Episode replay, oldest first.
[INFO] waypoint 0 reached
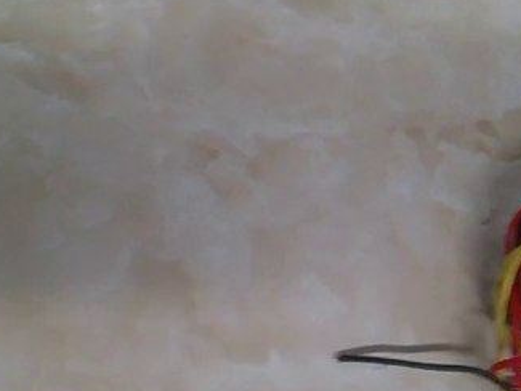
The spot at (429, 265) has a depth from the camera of 27.0 cm.
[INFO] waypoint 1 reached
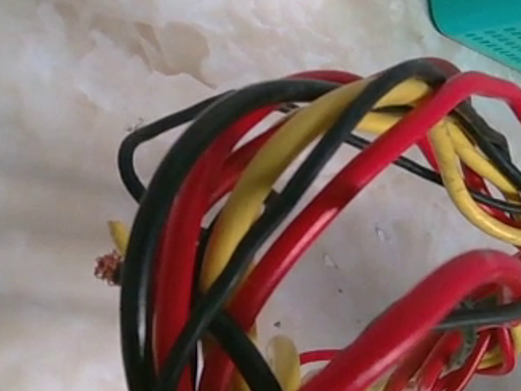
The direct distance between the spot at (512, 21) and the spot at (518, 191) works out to 32.8 cm.
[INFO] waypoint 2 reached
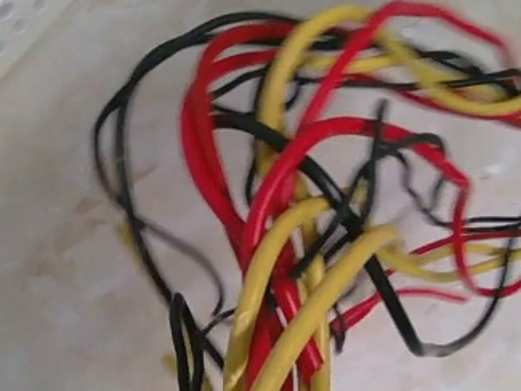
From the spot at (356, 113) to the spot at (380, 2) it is 6.1 cm.
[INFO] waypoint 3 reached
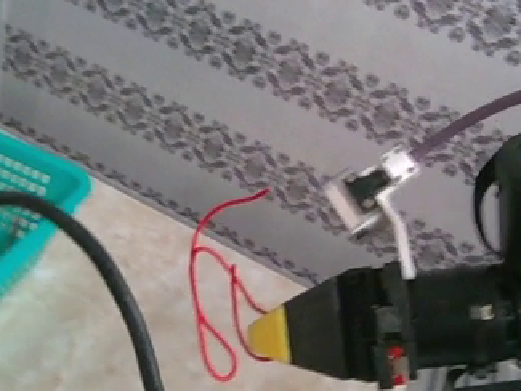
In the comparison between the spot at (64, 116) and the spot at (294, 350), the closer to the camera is the spot at (294, 350).
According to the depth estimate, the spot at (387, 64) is 69.1 cm from the camera.
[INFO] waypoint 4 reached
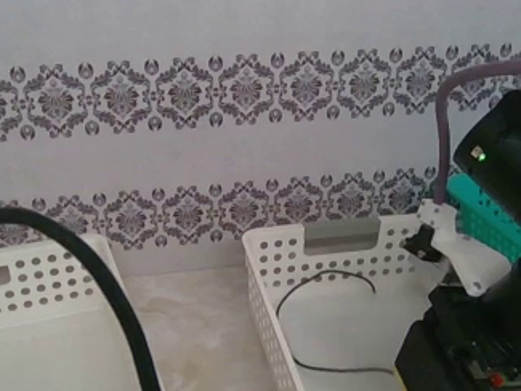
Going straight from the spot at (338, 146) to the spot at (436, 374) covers 31.7 cm.
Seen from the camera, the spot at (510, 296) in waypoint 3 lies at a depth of 34.3 cm.
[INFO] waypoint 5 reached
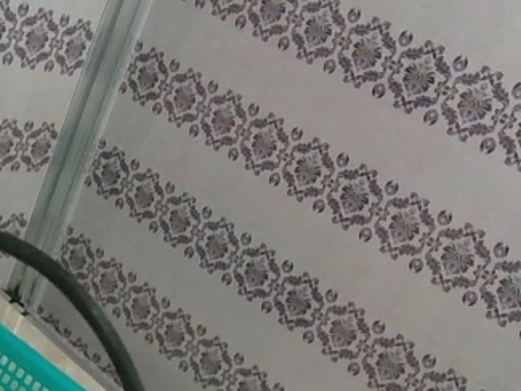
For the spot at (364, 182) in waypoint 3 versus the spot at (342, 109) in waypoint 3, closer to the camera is the spot at (364, 182) in waypoint 3.
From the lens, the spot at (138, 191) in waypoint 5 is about 79.4 cm away.
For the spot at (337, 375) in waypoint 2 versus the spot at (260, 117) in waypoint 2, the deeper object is the spot at (337, 375) in waypoint 2.
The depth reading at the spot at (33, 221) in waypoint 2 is 30.3 cm.
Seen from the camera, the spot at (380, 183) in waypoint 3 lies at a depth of 37.2 cm.
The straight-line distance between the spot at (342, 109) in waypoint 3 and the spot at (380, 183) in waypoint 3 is 36.7 cm.
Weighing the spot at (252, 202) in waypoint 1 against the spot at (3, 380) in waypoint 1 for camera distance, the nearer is the spot at (252, 202) in waypoint 1.
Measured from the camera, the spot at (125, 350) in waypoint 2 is 28.1 cm away.
